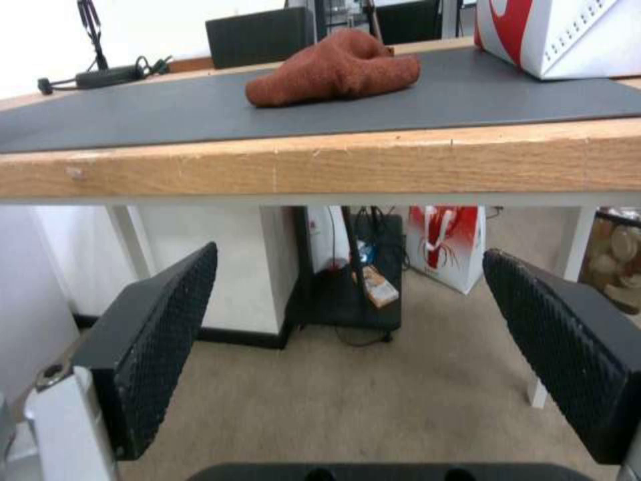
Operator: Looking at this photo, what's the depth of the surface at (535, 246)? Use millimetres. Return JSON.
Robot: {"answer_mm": 1482}
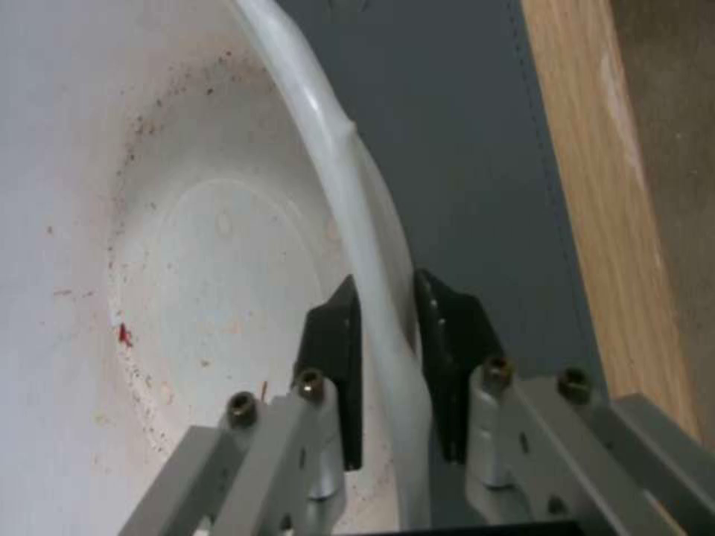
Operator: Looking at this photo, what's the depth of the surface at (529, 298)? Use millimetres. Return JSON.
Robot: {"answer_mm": 154}
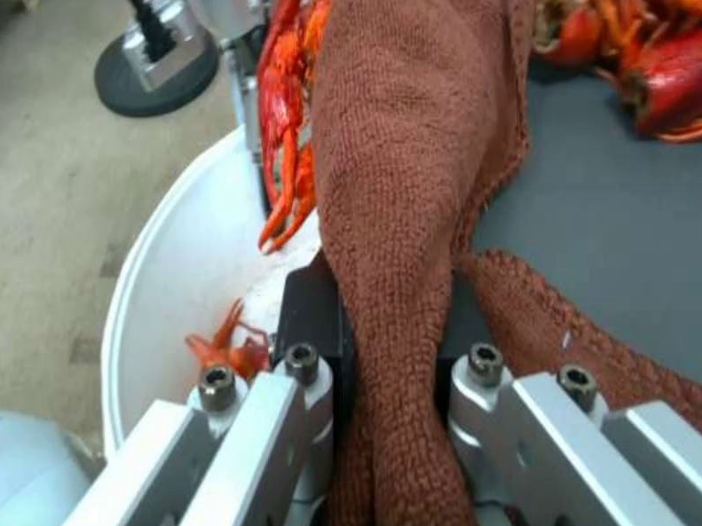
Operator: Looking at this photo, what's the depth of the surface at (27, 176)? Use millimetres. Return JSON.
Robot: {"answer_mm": 1115}
